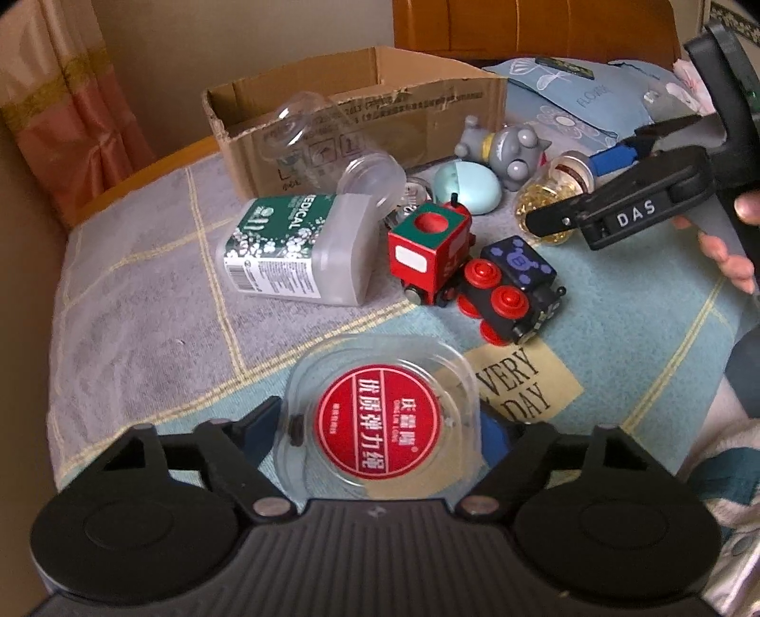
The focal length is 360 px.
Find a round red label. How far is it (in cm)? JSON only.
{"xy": [378, 416], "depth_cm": 11.6}
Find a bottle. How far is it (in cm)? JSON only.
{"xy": [565, 176], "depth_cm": 20.2}
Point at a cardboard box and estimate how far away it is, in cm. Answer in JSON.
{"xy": [410, 101], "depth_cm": 23.0}
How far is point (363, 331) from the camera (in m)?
0.189
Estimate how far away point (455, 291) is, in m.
0.194
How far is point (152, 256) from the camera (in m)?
0.239
